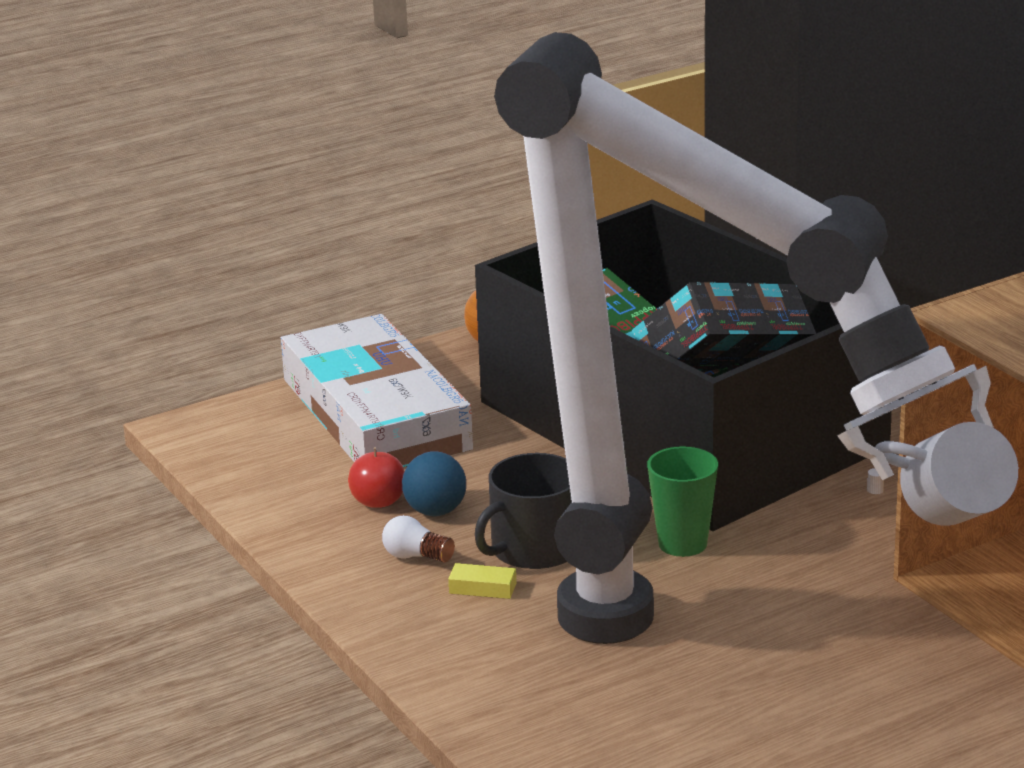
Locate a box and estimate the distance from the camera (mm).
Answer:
(726, 323), 2538 mm

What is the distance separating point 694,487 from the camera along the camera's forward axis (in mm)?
2434

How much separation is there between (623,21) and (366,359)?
3.453 m

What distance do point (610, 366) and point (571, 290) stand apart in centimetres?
9.0

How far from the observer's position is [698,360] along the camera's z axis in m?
2.574

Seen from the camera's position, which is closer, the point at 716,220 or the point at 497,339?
the point at 497,339

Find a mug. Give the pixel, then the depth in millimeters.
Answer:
(955, 472), 2123 millimeters

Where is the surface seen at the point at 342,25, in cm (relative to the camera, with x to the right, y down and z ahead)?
(-41.9, -88.5, 612.6)

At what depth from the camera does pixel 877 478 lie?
256.8 cm

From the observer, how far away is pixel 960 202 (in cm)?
287.5

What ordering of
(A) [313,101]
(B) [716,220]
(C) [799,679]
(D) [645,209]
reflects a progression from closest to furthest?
(C) [799,679]
(D) [645,209]
(B) [716,220]
(A) [313,101]

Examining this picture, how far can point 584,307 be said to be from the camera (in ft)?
7.254

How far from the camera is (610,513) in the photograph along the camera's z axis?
2.289 meters

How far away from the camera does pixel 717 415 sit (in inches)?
96.98

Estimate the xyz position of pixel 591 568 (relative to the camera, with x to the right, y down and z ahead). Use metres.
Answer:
(0.074, 0.172, 2.316)

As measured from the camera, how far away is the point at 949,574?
7.950 feet

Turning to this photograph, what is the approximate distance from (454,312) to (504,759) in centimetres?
252.5

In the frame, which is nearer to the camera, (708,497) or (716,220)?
(708,497)

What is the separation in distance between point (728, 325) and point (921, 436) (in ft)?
0.875
